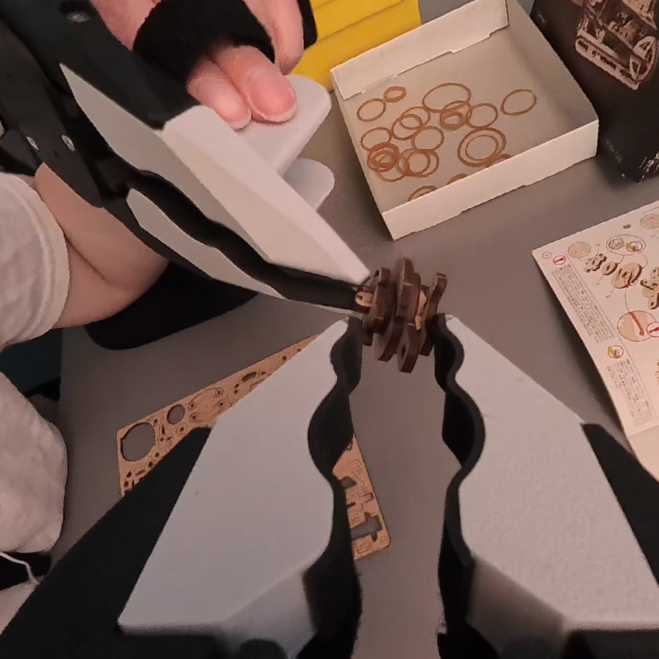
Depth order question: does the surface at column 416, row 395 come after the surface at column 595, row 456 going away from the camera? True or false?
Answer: True.
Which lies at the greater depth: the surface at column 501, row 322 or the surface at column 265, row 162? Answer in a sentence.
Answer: The more distant is the surface at column 501, row 322.
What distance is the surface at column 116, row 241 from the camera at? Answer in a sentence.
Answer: It's 40.6cm away.
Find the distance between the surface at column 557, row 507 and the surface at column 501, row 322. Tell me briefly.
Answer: 29.3cm or so.
